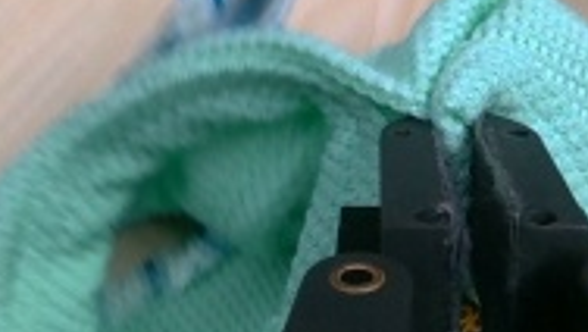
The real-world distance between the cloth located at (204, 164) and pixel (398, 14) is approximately 9.9 cm.
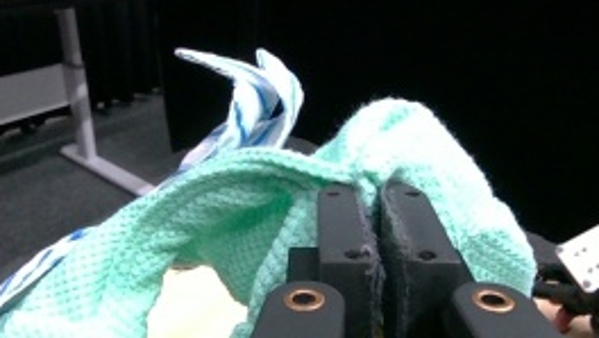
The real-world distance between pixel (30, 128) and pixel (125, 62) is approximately 53.2 cm.
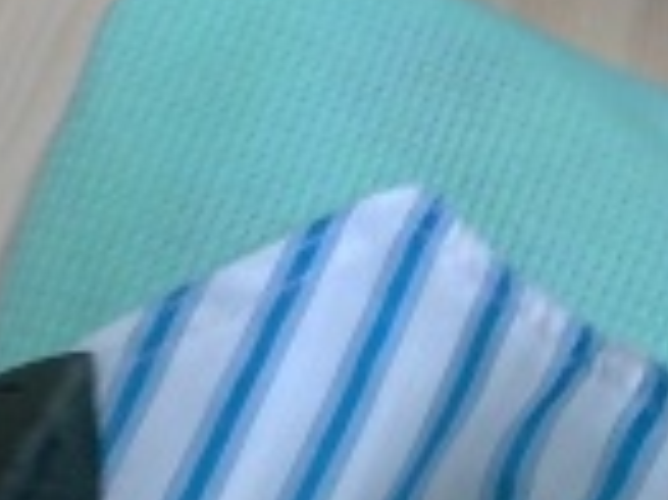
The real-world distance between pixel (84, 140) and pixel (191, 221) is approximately 2.1 cm.
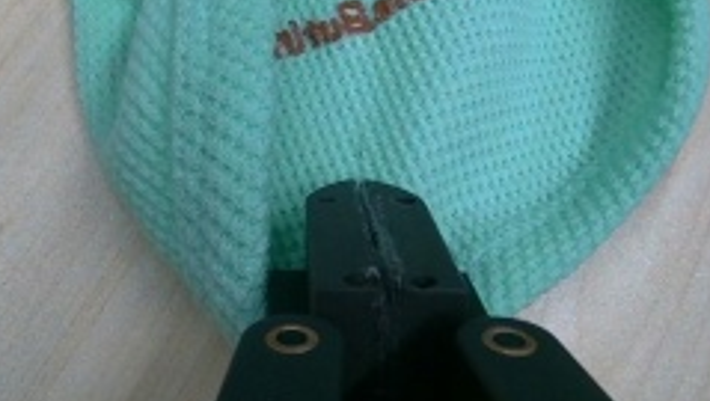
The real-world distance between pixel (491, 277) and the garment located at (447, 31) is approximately 4.0 cm.
